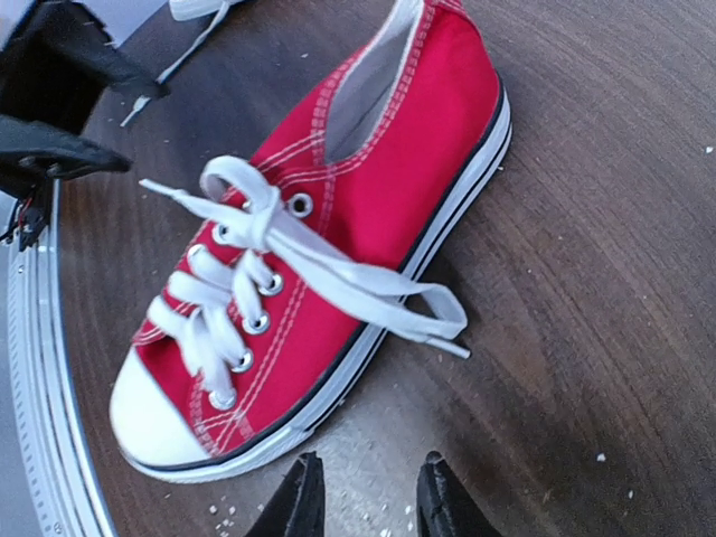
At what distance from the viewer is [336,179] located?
14.5 centimetres

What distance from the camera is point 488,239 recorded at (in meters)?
0.154

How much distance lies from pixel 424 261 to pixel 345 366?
2.01 inches

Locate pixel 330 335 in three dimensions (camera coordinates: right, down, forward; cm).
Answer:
(-1.2, 2.4, 13.3)

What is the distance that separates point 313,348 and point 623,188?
0.483 ft

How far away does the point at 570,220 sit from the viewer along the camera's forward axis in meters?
0.143

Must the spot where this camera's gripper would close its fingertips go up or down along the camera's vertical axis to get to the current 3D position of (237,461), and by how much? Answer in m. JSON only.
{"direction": "down", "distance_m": 0.022}

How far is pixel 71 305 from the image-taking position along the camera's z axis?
9.84 inches

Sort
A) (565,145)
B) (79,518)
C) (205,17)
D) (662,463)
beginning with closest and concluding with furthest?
(662,463)
(565,145)
(79,518)
(205,17)

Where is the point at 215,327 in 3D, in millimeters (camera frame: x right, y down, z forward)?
(-57, 23, 137)

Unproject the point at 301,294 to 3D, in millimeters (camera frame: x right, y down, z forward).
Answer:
(-24, 11, 142)

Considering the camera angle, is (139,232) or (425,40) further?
(139,232)

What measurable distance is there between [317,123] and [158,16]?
0.468 m

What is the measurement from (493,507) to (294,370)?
0.308 feet

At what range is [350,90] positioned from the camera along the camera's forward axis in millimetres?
134

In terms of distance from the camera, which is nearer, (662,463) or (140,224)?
(662,463)

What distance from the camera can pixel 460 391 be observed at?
0.139m

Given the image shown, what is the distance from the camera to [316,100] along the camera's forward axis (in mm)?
131

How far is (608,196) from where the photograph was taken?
0.140m

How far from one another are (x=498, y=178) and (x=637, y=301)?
0.265 feet

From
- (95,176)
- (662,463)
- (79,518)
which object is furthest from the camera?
(95,176)

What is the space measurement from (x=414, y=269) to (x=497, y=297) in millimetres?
36

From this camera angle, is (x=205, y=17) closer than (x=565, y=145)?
No

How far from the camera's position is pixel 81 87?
15.6 cm

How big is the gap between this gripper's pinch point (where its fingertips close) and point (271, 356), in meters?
0.062

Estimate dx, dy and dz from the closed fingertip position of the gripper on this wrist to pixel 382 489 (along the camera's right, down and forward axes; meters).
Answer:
(0.006, 0.036, 0.044)

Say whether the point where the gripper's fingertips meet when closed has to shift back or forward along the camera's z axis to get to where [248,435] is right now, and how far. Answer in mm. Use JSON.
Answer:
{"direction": "forward", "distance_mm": 38}
